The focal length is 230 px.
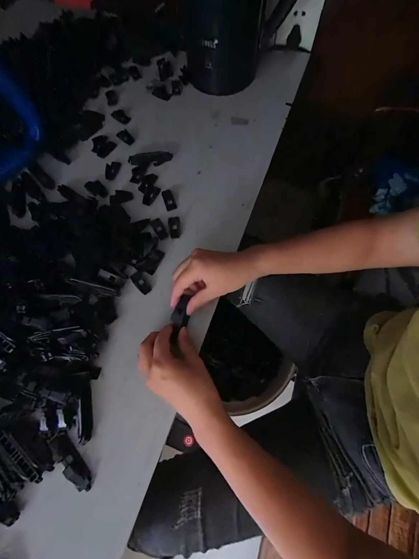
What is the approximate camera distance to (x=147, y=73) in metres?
0.523

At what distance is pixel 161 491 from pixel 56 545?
12.6 centimetres

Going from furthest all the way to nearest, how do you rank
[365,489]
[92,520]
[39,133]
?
[39,133] > [365,489] > [92,520]

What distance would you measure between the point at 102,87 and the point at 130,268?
0.433m

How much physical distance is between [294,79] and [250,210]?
0.420m

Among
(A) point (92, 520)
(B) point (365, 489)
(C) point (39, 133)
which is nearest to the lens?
(A) point (92, 520)

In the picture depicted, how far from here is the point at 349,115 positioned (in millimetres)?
518

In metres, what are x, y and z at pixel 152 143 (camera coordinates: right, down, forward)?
(-0.108, -0.259, 0.443)

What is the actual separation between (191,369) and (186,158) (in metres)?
0.371

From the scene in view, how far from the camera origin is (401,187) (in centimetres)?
63.1

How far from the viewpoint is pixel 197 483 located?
13.80 inches

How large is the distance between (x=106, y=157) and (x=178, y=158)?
14.3 centimetres

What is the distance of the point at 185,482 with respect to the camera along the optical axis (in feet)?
1.150

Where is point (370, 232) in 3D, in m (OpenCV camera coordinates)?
(0.207, -0.060, 0.302)

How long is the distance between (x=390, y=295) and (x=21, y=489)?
668 millimetres

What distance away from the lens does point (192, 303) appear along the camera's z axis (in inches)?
12.62

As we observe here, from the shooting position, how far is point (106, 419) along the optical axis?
312 millimetres

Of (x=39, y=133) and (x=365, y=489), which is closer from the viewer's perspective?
(x=365, y=489)

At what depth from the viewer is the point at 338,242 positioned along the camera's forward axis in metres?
0.316

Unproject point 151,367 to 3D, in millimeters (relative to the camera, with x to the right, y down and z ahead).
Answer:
(-68, 102, 271)

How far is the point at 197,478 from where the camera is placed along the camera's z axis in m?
0.361

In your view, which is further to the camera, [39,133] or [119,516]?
[39,133]

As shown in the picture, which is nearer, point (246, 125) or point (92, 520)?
point (92, 520)
